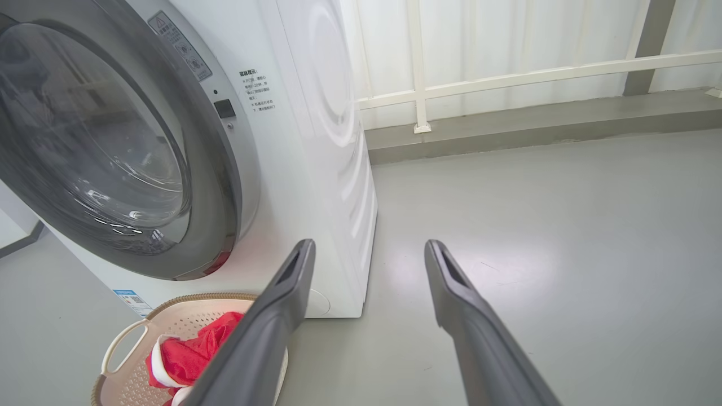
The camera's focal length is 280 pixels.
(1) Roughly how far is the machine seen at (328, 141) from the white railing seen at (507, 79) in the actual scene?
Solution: 105.3 cm
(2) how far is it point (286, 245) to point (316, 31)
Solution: 35.4 cm
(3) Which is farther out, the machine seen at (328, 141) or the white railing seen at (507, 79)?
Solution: the white railing
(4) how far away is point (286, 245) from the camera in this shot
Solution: 48.4 cm
